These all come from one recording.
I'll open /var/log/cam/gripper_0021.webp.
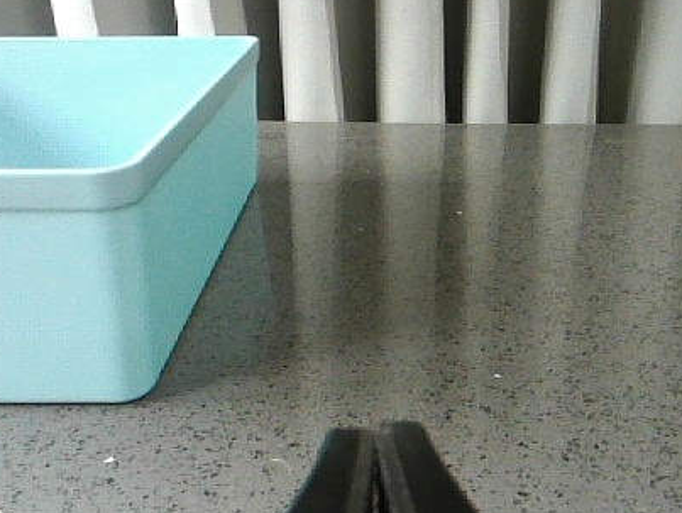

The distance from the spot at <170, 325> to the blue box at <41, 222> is 87 millimeters.
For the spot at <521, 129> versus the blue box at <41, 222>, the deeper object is the spot at <521, 129>.
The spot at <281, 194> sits 604 millimeters from the camera.
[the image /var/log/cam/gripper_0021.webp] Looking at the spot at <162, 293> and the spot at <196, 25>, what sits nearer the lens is the spot at <162, 293>.
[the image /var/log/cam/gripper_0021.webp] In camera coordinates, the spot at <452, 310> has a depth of 426 millimeters.
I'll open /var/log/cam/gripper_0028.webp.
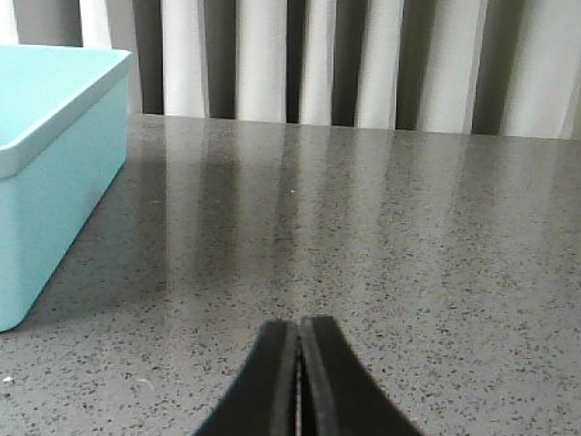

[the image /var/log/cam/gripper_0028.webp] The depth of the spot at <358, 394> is 85 millimeters.
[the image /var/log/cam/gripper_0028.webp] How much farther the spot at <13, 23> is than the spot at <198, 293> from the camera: 336 millimeters.
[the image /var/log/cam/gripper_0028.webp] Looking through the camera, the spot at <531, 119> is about 758 millimeters away.
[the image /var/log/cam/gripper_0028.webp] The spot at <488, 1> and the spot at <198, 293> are 521 millimeters apart.
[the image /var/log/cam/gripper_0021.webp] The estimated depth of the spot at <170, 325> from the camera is 387 millimeters.
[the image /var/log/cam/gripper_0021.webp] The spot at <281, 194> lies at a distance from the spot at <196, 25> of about 244 millimeters.
